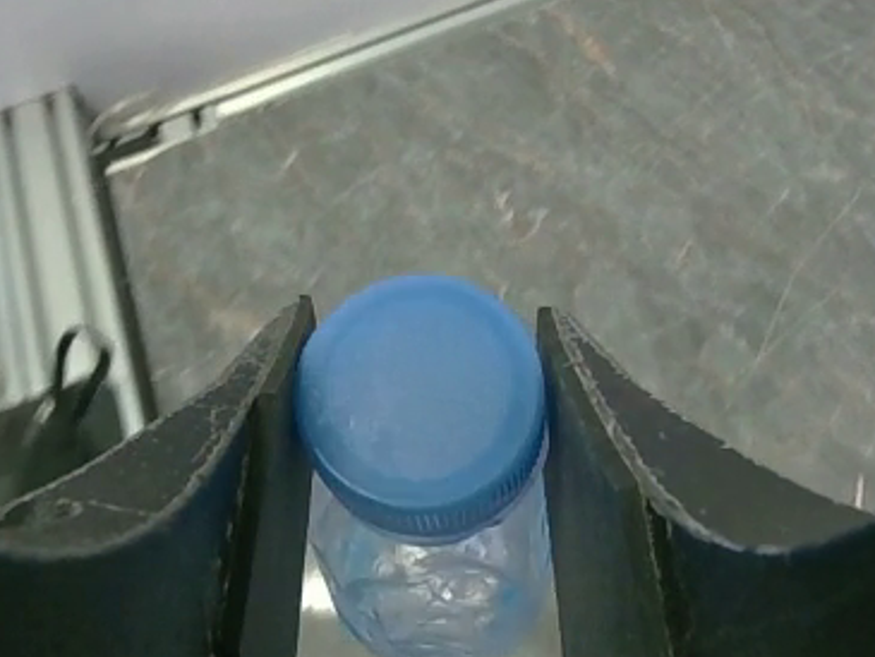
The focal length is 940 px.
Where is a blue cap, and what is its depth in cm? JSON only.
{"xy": [423, 401], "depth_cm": 11.4}
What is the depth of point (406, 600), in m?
0.169
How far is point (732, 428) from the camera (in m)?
0.487
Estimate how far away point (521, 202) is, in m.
0.563
